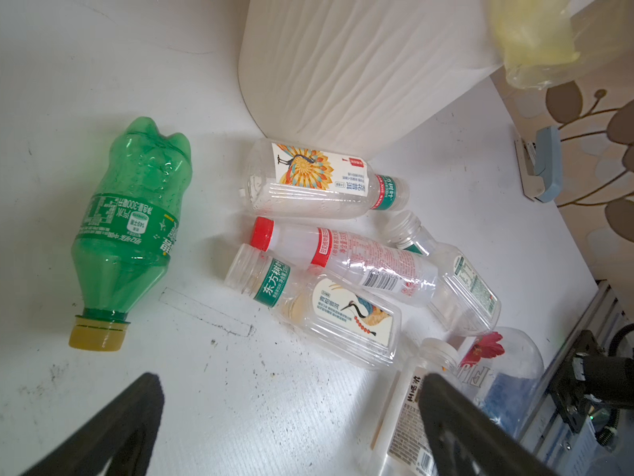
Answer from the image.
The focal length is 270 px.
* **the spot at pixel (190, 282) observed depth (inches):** 9
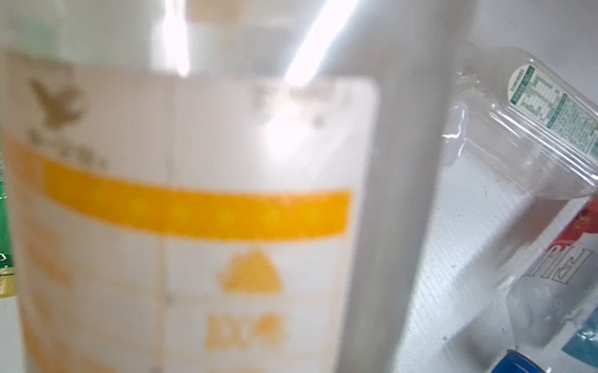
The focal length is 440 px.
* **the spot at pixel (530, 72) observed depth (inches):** 13
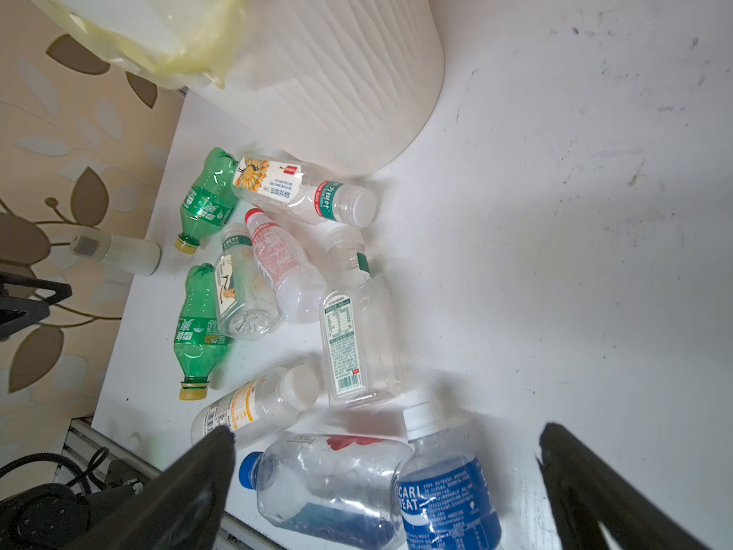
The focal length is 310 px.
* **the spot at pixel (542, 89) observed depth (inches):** 11
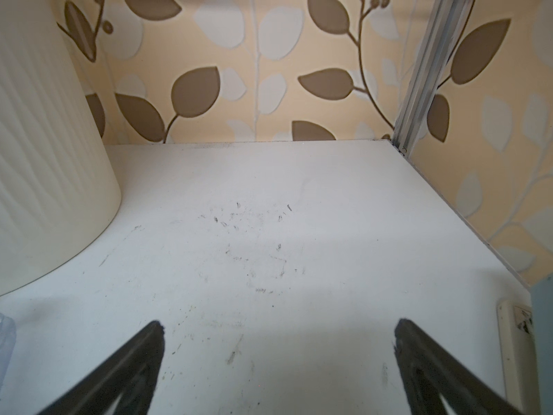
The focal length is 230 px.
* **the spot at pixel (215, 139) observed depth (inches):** 20
